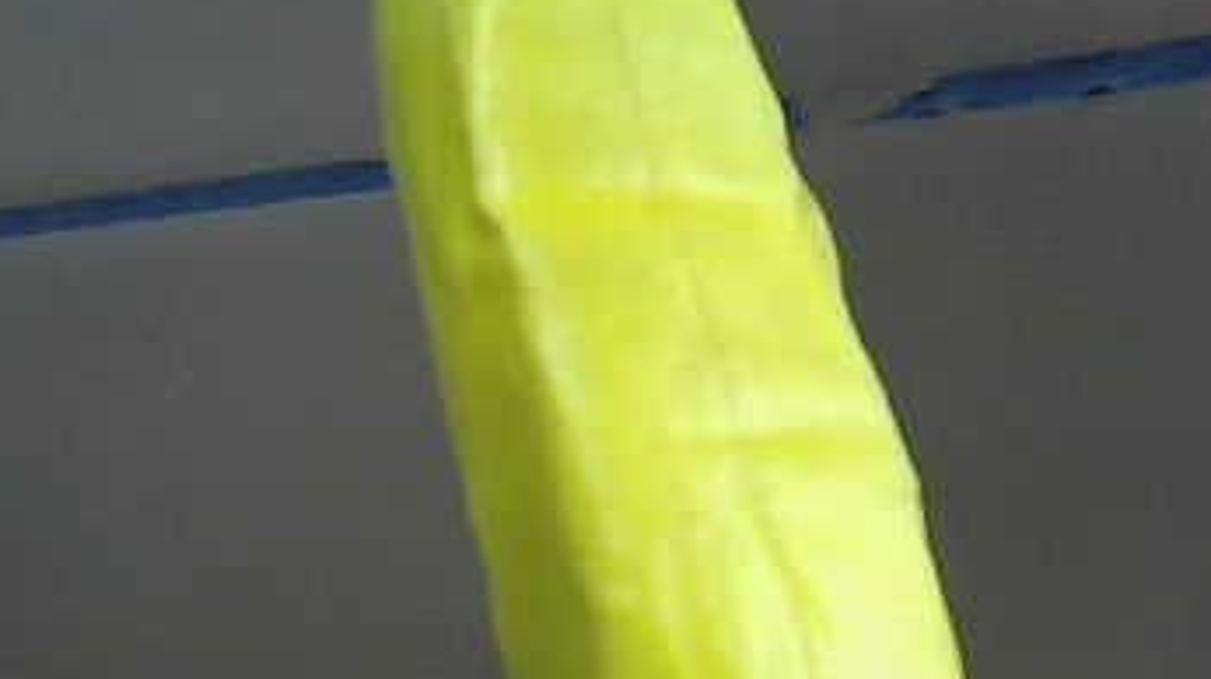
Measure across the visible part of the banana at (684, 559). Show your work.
Actual size: about 3.8 cm
Edges: (494, 597), (919, 513)
Size in pixels = sqrt((919 - 494)^2 + (597 - 513)^2) = 433 px
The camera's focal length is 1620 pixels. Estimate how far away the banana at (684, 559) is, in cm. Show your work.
Distance = focal length * actual size / size in pixels = 1620 * 3.8 / 433 = 14.2 cm
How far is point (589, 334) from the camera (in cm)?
13.5
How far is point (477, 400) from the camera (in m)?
0.139
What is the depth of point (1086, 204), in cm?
36.8
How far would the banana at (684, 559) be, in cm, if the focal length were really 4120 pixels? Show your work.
Distance = focal length * actual size / size in pixels = 4120 * 3.8 / 433 = 36.2 cm
